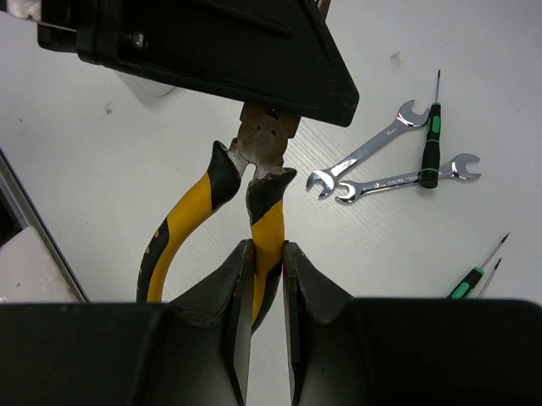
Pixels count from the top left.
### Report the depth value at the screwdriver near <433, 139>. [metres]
Approximately 0.335 m

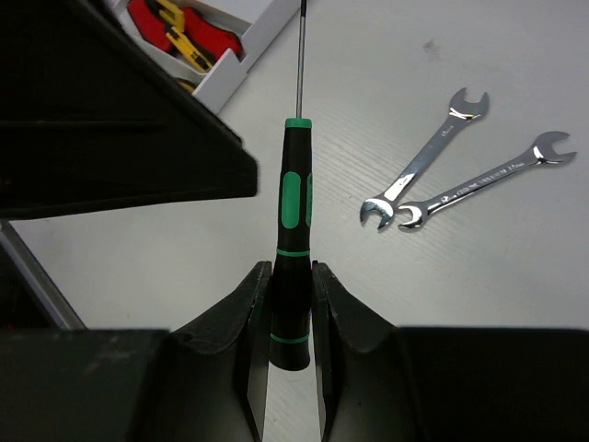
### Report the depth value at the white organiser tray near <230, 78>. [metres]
Approximately 0.392 m

